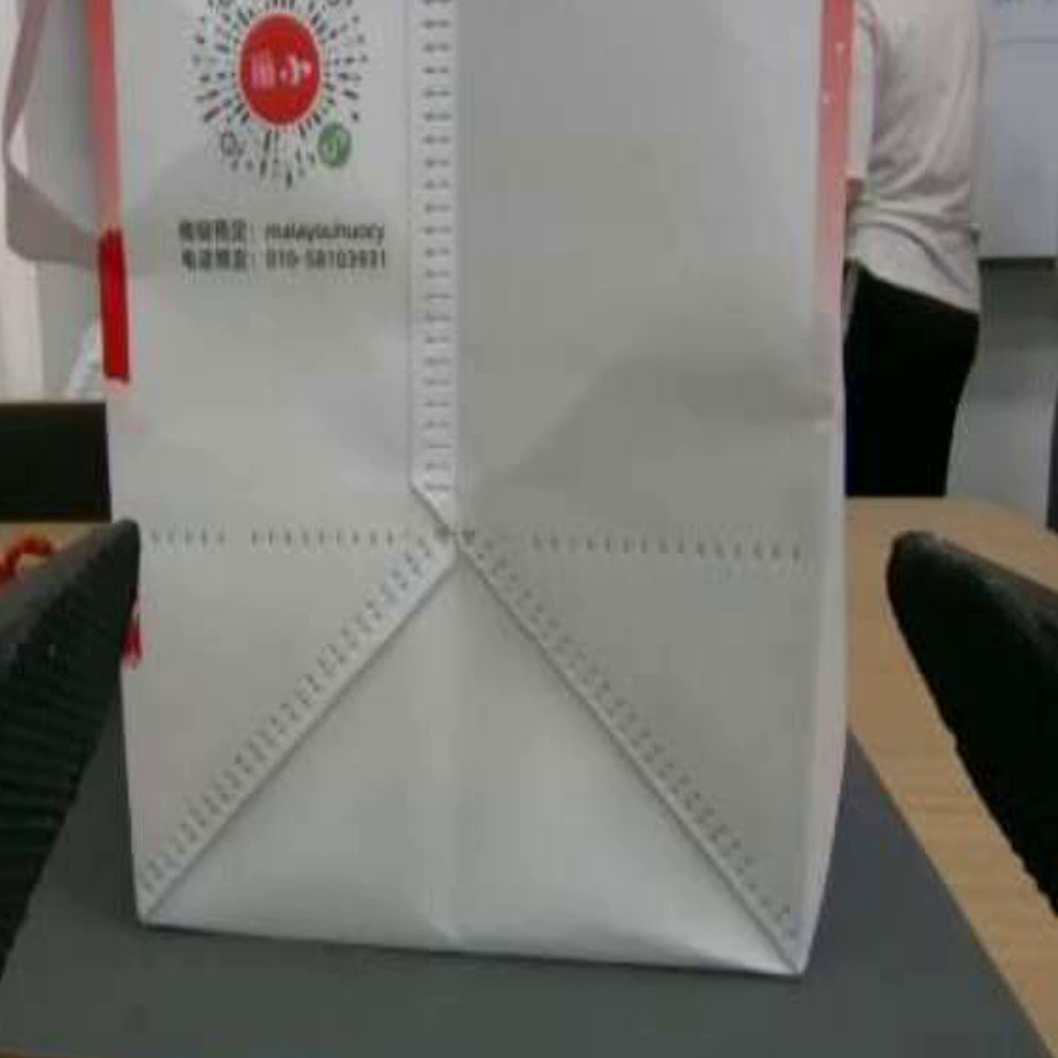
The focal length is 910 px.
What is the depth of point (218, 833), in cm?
25.9
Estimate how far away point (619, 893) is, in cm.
24.1
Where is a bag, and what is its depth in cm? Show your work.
Position in the image: (475, 117)
Opposite edges: (109, 391), (838, 403)
Size in the image = √((838 − 109)² + (403 − 391)²) = 729 px
Actual size ≈ 18.9 cm
Distance from the camera = focal length × actual size ÷ size in the image = 910 × 18.9 ÷ 729 = 23.6 cm
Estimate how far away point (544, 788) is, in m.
0.243
